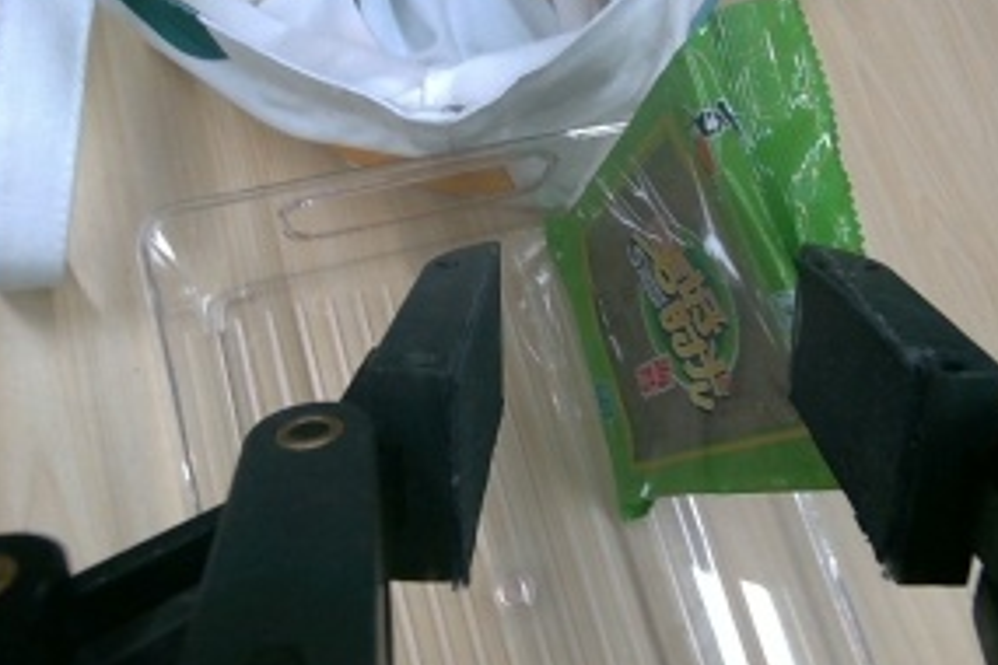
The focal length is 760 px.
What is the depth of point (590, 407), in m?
0.29
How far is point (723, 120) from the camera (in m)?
0.17
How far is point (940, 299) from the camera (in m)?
0.34
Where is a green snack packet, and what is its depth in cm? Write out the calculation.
Pixel: (716, 190)
Endpoints: (666, 67), (761, 486)
Size in the image = √((761 − 666)² + (486 − 67)²) = 430 px
Real size ≈ 10.8 cm
Distance = focal length × real size / size in the image = 760 × 10.8 / 430 = 19.1 cm
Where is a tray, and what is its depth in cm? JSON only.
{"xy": [695, 589], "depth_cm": 27.6}
